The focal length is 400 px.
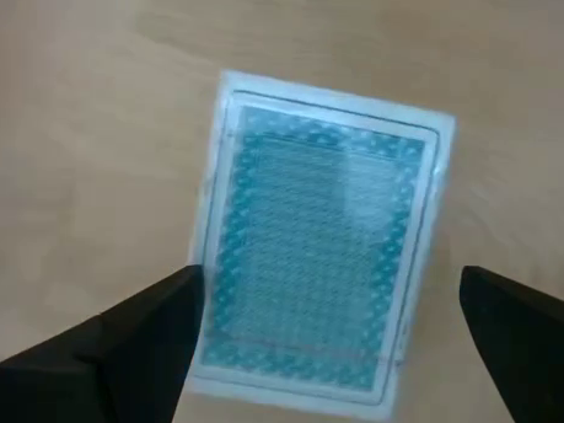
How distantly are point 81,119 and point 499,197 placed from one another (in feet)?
0.452

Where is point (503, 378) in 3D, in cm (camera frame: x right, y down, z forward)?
(4.9, 3.7, 8.5)

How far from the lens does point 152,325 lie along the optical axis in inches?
3.02

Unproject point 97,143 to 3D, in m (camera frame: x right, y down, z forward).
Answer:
(-0.059, -0.022, 0.128)

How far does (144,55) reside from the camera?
12.6cm

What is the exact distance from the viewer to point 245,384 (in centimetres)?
11.5

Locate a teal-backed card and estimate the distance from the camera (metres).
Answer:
(323, 236), 0.114 metres

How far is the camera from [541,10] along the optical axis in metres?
0.124

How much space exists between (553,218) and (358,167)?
0.238ft

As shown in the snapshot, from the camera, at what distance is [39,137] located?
12.8 cm

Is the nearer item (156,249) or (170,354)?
(170,354)

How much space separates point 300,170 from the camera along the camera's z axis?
0.368 feet

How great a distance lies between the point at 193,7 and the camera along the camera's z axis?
125 millimetres

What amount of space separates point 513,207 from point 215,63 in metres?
0.108

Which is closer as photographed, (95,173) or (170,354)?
(170,354)

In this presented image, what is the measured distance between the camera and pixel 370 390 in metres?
0.118

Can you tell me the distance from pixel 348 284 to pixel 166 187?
2.56 inches
